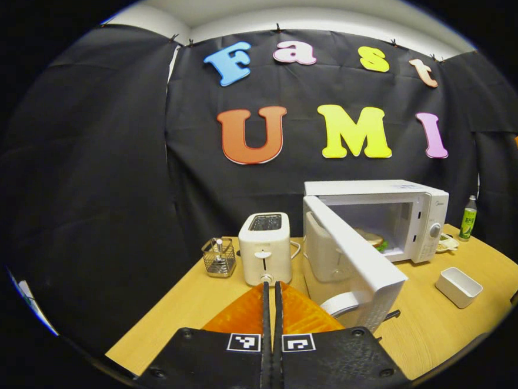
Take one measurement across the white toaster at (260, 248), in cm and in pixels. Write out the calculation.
True size ≈ 10.6 cm
Opposite edges: (240, 250), (290, 247)
Size in the image = √((290 - 240)² + (250 - 247)²) = 50 px
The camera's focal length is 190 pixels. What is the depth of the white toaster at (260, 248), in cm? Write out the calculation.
Distance = focal length · true size / size in the image = 190 · 10.6 / 50 = 40.3 cm
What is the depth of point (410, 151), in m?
0.709
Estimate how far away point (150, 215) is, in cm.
63.6
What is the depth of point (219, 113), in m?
0.706
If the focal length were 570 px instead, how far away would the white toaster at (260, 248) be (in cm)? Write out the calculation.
Distance = focal length · true size / size in the image = 570 · 10.6 / 50 = 120.8 cm
